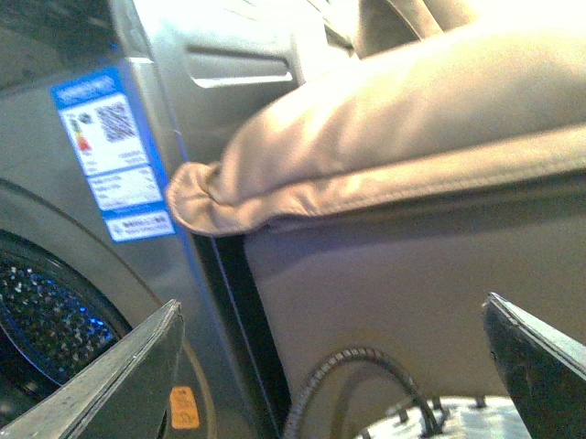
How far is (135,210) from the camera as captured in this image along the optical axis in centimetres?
29.3

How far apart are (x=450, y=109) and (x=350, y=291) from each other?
6.17 inches

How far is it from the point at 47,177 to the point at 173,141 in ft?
0.37

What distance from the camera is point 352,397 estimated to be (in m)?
0.35

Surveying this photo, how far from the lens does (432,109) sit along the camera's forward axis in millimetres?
234

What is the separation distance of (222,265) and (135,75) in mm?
169

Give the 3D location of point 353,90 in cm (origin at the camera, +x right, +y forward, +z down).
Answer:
(4.3, 26.1, -9.6)

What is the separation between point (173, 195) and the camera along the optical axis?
265 mm

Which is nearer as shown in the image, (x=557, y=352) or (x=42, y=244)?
(x=557, y=352)

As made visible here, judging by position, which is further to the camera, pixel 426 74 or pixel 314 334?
pixel 314 334

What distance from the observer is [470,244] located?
10.32 inches

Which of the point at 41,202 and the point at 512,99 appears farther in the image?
the point at 41,202

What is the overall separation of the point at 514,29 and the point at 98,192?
1.049ft

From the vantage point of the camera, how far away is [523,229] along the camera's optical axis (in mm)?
249

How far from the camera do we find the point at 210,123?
1.126 ft

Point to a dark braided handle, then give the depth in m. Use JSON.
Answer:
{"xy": [376, 356], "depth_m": 0.286}

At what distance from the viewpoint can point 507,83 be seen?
8.65 inches

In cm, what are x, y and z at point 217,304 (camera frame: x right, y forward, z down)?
(-6.8, 32.5, 7.2)
